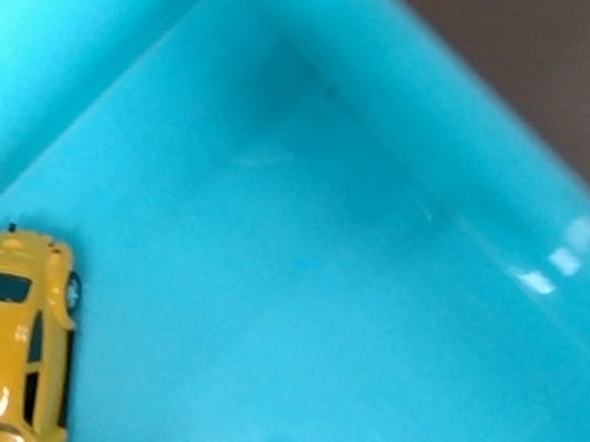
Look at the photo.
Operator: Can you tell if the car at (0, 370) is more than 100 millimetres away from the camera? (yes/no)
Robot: Yes.
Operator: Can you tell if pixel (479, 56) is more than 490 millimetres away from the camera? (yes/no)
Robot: No.
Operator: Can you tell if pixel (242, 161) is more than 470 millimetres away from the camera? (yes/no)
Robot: No.
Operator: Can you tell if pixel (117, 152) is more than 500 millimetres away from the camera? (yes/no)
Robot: No.
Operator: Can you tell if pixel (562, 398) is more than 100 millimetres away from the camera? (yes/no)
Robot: Yes.
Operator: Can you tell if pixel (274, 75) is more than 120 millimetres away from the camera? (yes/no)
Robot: Yes.
